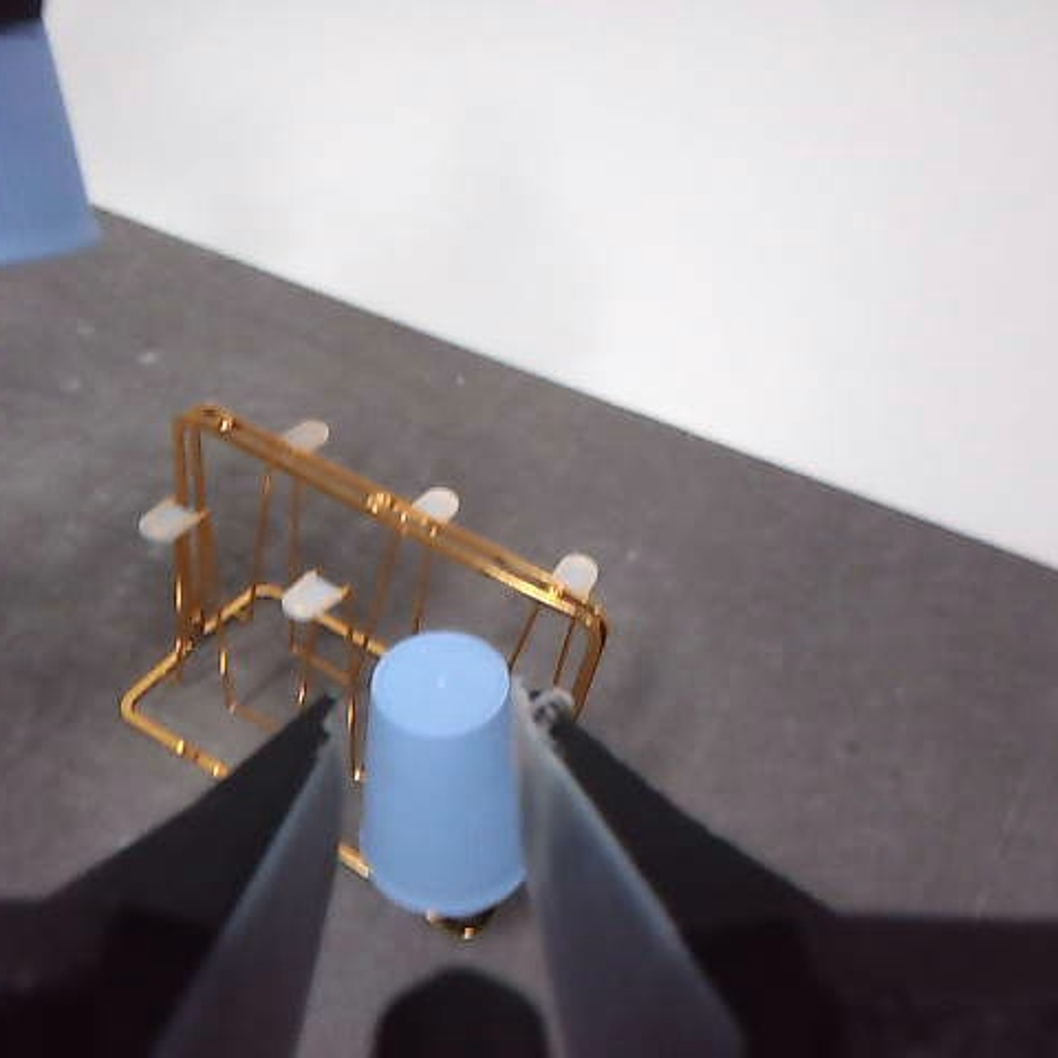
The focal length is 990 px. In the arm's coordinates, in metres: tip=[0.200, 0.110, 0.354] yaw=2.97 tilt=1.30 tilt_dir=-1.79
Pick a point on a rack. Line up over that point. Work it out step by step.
Rack: at (254, 439)
Going straight down, the gripper lands: below the picture
Error right in the picture ≈ -0.062 m
Error up in the picture ≈ 0.322 m
Picture right, in the arm's axes = (cos(yaw), sin(yaw)) = (cos(2.97), sin(2.97)) = (-0.985, 0.171)
Picture up, in the arm's axes = (-sin(yaw), cos(yaw)) = (-0.171, -0.985)
Move = error right × picture right + error up × picture up = -0.062 × (-0.985, 0.171) + 0.322 × (-0.171, -0.985) = (0.006, -0.328) m
Target = tip + move = (0.200, 0.110) + (0.006, -0.328) = (0.206, -0.218) m
Length of the move = √(0.006² + (-0.328)²) = 0.328 m
Already lined up (within 0.02 m)? 0.328 ≥ 0.02, so no
